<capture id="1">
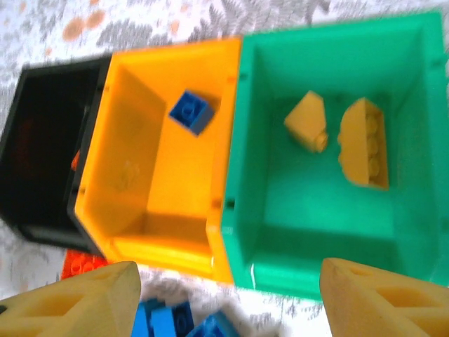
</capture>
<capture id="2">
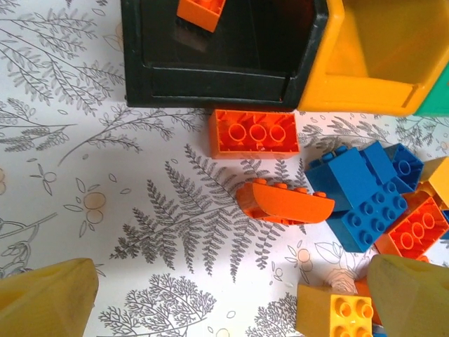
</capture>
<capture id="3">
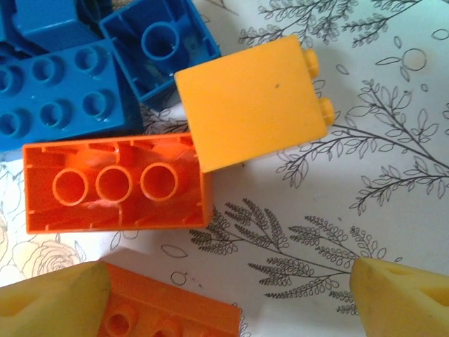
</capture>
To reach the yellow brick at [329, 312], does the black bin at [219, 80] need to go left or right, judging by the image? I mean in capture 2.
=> right
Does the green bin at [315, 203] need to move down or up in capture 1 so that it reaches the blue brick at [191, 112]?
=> up
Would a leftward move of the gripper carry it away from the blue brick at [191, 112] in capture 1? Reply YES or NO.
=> NO
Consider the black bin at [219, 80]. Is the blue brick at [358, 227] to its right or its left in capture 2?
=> right
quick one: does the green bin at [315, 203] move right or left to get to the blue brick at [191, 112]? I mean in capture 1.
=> left
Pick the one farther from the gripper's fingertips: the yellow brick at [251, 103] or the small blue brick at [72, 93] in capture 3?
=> the small blue brick
